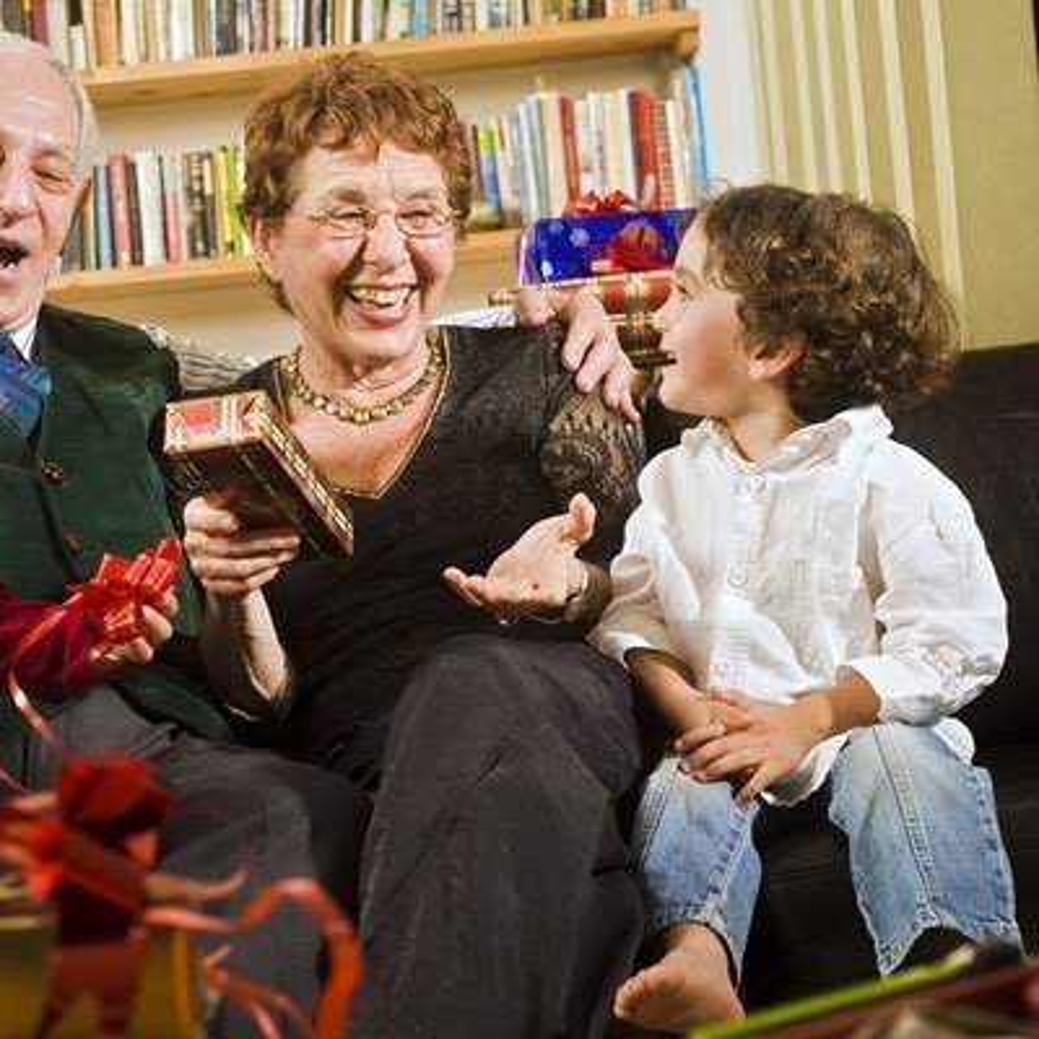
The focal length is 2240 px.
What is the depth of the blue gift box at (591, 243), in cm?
262.5
